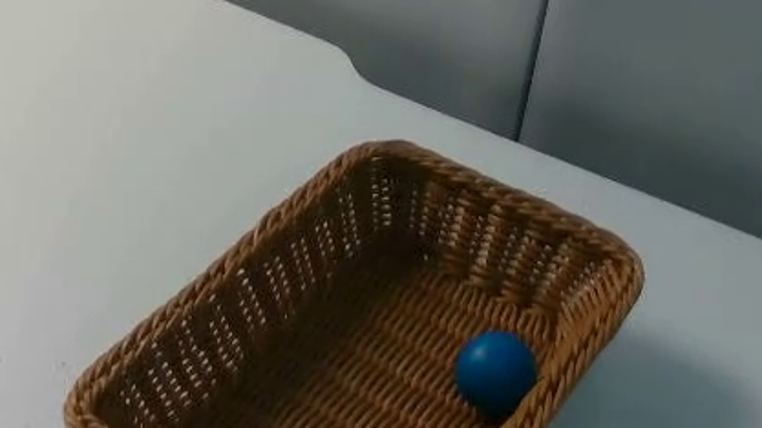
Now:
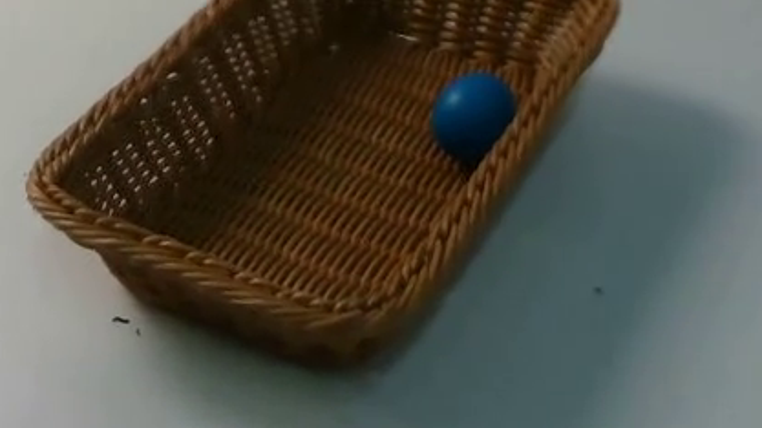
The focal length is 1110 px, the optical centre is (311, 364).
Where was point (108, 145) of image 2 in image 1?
[145, 366]
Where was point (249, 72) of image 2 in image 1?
[286, 290]
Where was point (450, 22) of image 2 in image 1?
[481, 259]
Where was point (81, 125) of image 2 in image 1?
[122, 347]
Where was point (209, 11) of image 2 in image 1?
[254, 237]
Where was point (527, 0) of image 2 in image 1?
[555, 255]
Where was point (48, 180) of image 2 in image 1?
[85, 407]
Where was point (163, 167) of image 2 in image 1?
[195, 382]
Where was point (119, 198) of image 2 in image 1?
[149, 413]
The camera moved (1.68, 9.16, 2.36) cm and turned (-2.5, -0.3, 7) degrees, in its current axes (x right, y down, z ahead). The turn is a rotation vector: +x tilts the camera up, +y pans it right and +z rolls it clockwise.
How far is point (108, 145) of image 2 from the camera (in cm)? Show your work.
In image 1: (145, 366)
Lens distortion: small
Without the rotation = (145, 366) rotated by (2.5, 0.3, -7) degrees = (149, 338)
Disparity in y = 338 − 145 = 193 px
Pixels from centre = 338 − 364 = -26 px
Depth = (focal length × move down − pixels from centre × move ahead) / disparity = (1110 × 9.16 − (-26) × 2.36) / 193 = (10167.6 − (-61.36)) / 193 = 10228.96 / 193 = 53.0 cm
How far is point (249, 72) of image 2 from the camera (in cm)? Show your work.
In image 1: (286, 290)
Lens distortion: small
Without the rotation = (286, 290) rotated by (2.5, 0.3, -7) degrees = (280, 245)
Disparity in y = 245 − 72 = 173 px
Pixels from centre = 245 − 364 = -119 px
Depth = (focal length × move down − pixels from centre × move ahead) / disparity = (1110 × 9.16 − (-119) × 2.36) / 173 = (10167.6 − (-280.84)) / 173 = 10448.44 / 173 = 60.4 cm
